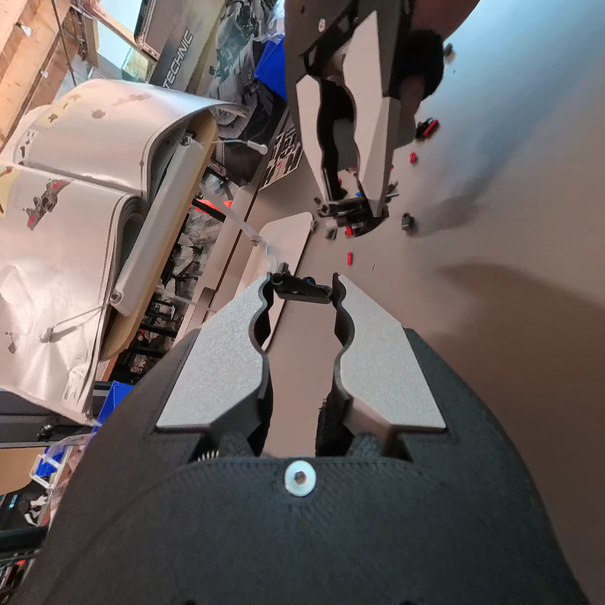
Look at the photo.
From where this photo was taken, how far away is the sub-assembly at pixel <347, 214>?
0.172 m

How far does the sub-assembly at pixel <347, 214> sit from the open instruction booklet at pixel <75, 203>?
0.272 m

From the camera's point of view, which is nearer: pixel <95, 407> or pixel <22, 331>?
pixel <22, 331>

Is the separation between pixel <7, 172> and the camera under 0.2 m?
no

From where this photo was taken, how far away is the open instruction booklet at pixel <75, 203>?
0.253 m

